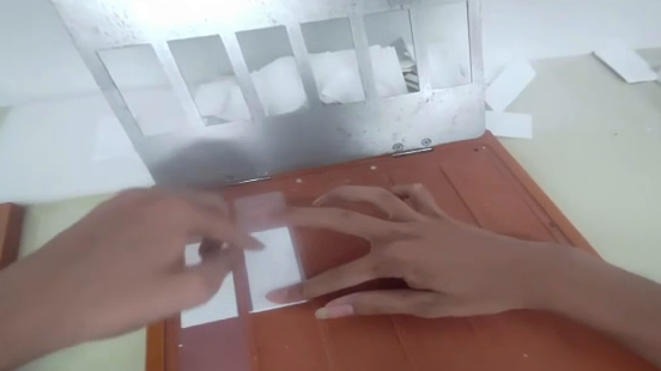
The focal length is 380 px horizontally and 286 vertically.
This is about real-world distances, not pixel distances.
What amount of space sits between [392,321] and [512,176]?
0.601 ft

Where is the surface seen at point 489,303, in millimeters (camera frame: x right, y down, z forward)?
(92, 90, 207)

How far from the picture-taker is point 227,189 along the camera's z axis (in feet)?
1.05

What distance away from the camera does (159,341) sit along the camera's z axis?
0.24 meters

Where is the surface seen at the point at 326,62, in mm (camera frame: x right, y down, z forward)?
(-3, -149, 352)

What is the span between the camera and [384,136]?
0.32m

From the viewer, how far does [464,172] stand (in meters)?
0.32

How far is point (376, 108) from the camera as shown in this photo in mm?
311

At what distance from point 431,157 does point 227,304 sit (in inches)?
8.80

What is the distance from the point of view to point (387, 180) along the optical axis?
317 mm

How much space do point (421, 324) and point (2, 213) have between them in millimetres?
346

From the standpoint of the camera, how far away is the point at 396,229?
234mm

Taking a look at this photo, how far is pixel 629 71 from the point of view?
0.41 meters

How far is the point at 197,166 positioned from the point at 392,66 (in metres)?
0.20

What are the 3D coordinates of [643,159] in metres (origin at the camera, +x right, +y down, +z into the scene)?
(0.287, -0.031, 0.330)

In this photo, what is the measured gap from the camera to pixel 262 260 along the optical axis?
10.65 inches

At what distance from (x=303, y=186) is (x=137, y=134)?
0.439 ft
